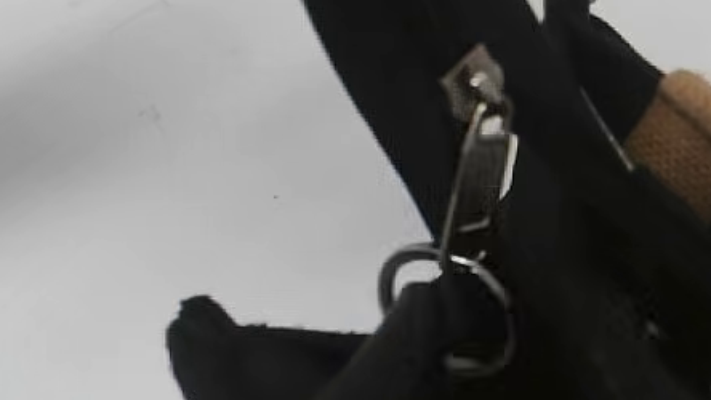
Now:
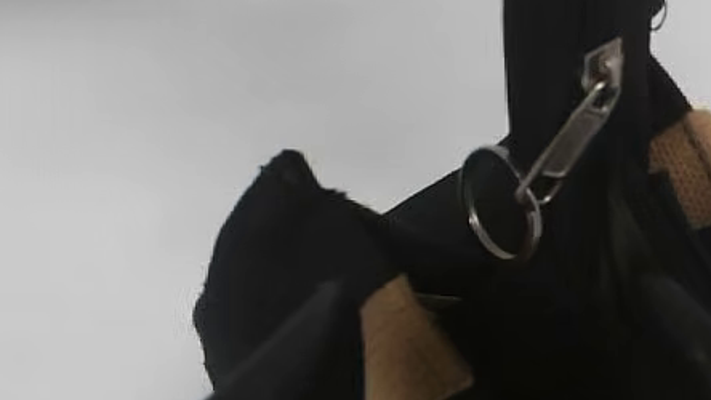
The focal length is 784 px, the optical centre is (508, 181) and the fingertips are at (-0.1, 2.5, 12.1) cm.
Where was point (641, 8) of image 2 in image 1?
out of view
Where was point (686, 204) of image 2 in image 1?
[700, 183]
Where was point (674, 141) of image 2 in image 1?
[661, 117]
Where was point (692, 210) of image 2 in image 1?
[710, 188]
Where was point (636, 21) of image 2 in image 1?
[506, 12]
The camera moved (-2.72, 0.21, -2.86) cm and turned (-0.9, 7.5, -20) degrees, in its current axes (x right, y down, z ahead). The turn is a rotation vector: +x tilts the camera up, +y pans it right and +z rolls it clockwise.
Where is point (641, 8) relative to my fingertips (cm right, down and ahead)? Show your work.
Same point in image 1: out of view, so can't triangulate
Estimated depth ≈ 12.9 cm
Right of the camera = (x - centre x) · depth / focal length = (641 - 508) · 12.9 / 784 = 2.2 cm
Down from the camera = (y - centre y) · depth / focal length = (8 - 181) · 12.9 / 784 = -2.8 cm
Offset = (right, down, depth) - fingertips = (2.2, -2.8, 12.9) - (-0.1, 2.5, 12.1) = (2.3, -5.3, 0.8) cm
Between the fingers? no
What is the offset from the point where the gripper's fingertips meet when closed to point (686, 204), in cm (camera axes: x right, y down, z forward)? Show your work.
Same point in image 1: (700, 183)
Lens distortion: small
Corrected for the turn = (700, 183) rotated by (0.9, -7.5, 20) degrees = (586, 218)
Shift in x = 586 - 686 = -100 px
Pixels from centre = 586 - 508 = 78 px
Depth = (focal length · move right - pixels from centre · move ahead) / shift = (784 · (-2.72) - 78 · (-2.86)) / (-100) = (-2132.48 - (-223.08)) / (-100) = -1909.4 / (-100) = 19.1 cm
Right of the camera = (x - centre x) · depth / focal length = (686 - 508) · 19.1 / 784 = 4.3 cm
Down from the camera = (y - centre y) · depth / focal length = (204 - 181) · 19.1 / 784 = 0.6 cm
Offset = (right, down, depth) - fingertips = (4.3, 0.6, 19.1) - (-0.1, 2.5, 12.1) = (4.4, -1.9, 7.0) cm
Between the fingers? no
